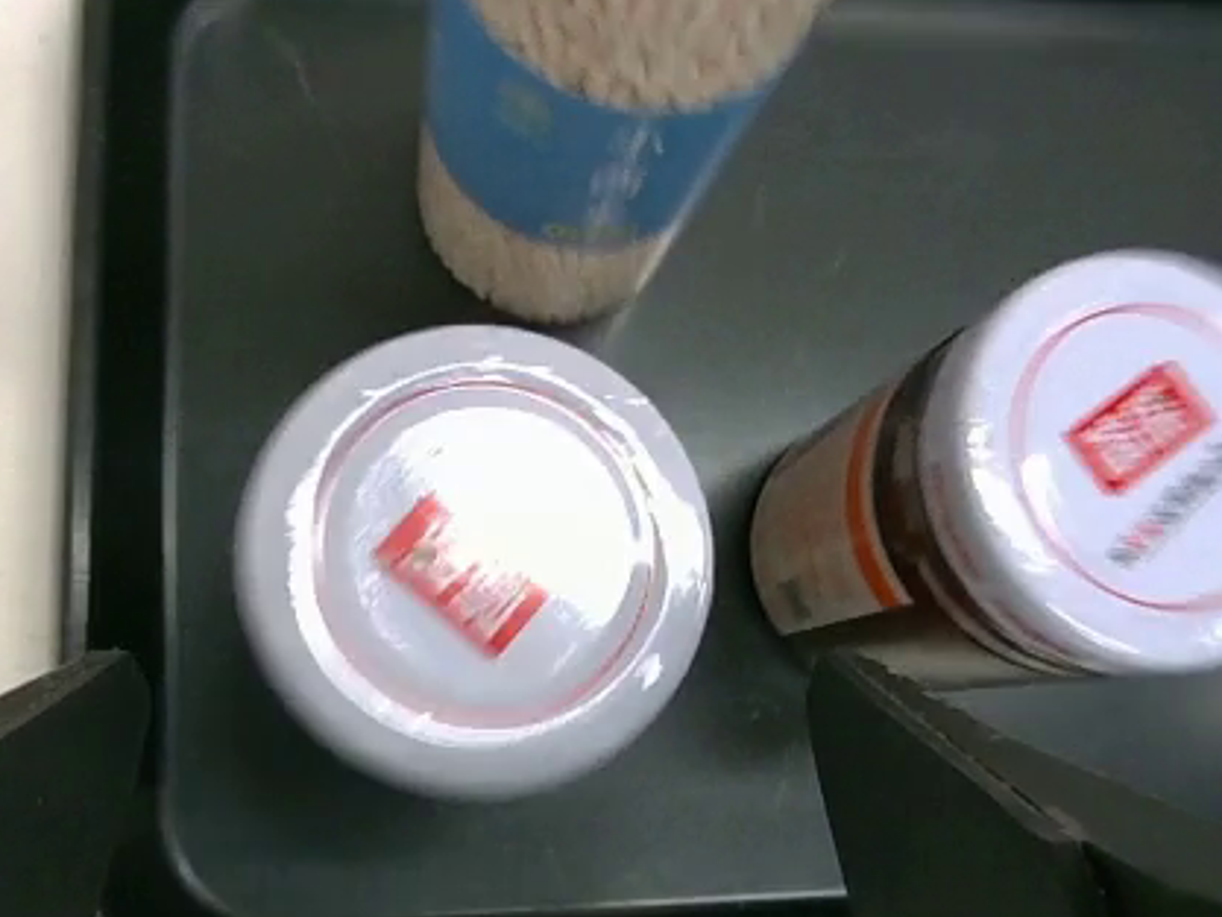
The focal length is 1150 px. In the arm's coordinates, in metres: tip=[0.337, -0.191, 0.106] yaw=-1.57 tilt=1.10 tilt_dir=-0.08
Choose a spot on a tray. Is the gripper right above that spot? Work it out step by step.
Tray: pixel (1035, 89)
Going straight down, the gripper lands at: (472, 679)
Error right in the image ≈ 0.151 m
Error up in the image ≈ 0.156 m
Image right, in the arm's axes = (cos(yaw), sin(yaw)) = (cos(-1.57), sin(-1.57)) = (0.001, -1.000)
Image up, in the arm's axes = (-sin(yaw), cos(yaw)) = (1.000, 0.001)
Move = error right × image right + error up × image up = 0.151 × (0.001, -1.000) + 0.156 × (1.000, 0.001) = (0.156, -0.151) m
Goal = tip + move = (0.337, -0.191) + (0.156, -0.151) = (0.493, -0.342) m
Distance to move = √(0.156² + (-0.151)²) = 0.217 m
Lined up (within 0.02 m)? 0.217 ≥ 0.02, so no
